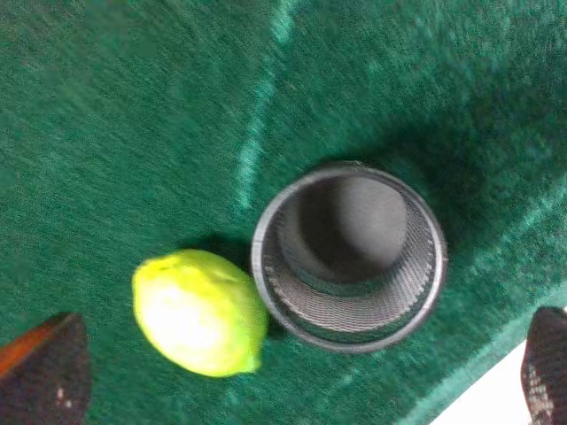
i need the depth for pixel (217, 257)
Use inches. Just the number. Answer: 13.2
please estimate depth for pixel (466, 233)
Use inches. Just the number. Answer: 13.4
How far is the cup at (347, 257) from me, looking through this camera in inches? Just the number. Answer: 13.5
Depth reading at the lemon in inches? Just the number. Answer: 12.1
